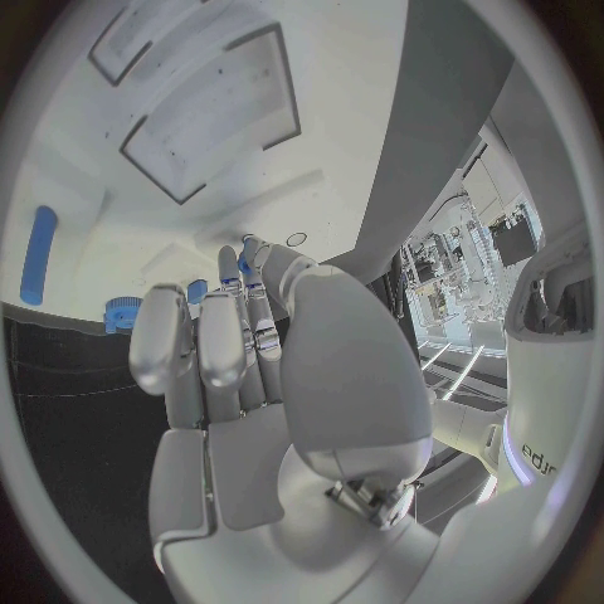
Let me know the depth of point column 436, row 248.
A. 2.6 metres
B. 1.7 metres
A
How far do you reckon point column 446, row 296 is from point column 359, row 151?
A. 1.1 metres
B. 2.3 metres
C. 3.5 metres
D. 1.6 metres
C
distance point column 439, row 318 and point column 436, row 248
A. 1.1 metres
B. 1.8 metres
A
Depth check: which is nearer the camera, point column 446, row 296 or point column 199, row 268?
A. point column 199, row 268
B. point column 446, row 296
A
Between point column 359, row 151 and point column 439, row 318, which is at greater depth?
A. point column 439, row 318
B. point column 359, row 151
A
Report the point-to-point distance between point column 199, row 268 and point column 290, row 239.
0.1 metres
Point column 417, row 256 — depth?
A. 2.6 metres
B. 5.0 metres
A
